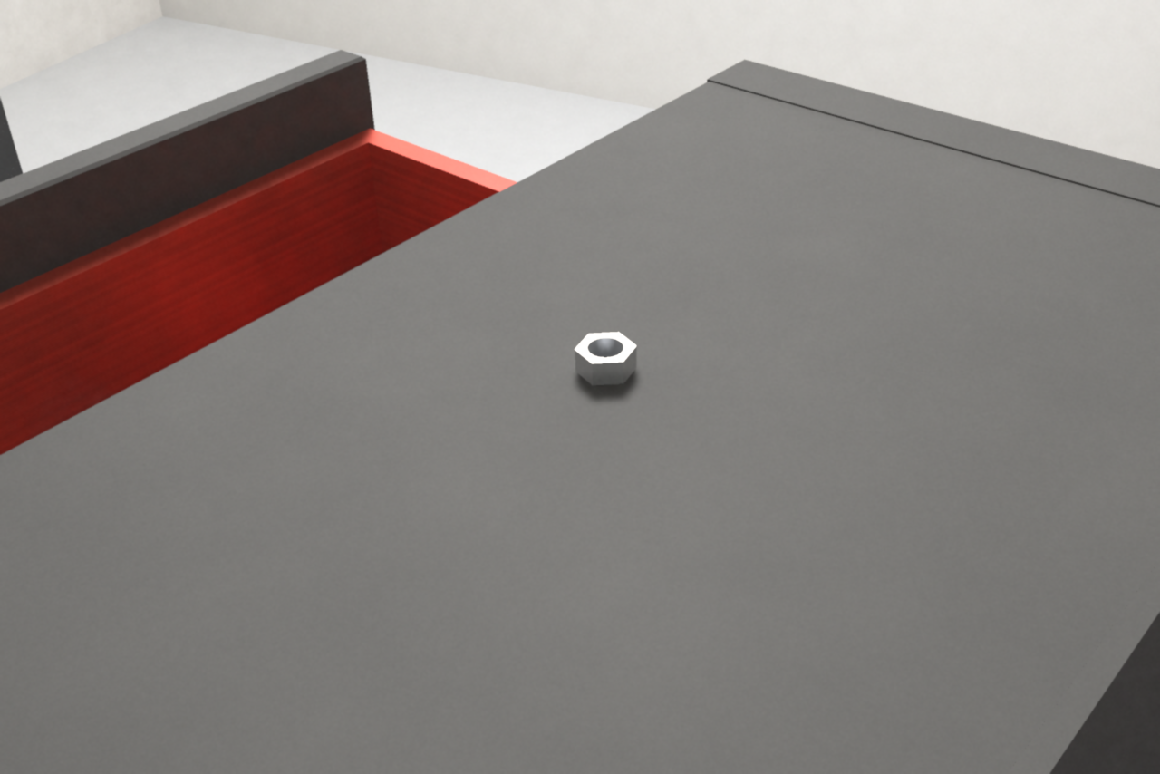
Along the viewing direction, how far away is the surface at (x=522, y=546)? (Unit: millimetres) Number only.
202
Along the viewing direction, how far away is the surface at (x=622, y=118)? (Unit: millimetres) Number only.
3493
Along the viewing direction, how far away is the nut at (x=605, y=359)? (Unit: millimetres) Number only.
234
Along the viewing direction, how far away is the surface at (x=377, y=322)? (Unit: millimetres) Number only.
257
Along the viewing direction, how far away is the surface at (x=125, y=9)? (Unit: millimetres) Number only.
4118
